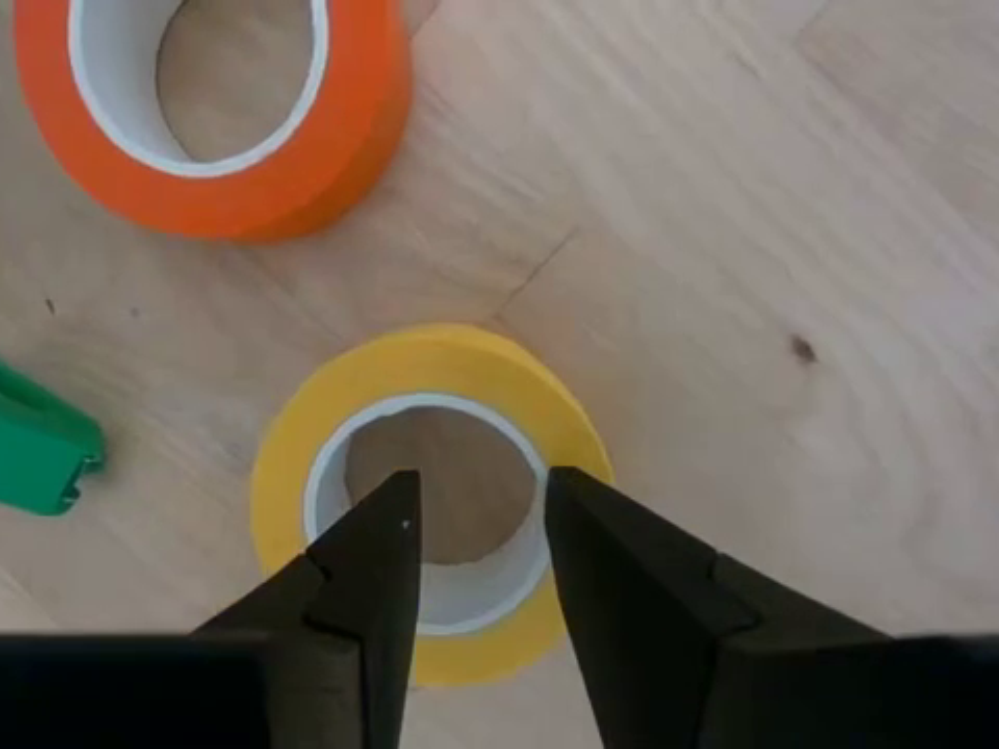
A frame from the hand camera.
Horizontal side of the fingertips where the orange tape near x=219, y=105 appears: left
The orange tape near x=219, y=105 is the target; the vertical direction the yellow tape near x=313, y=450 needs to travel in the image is up.
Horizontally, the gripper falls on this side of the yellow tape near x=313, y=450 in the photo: right
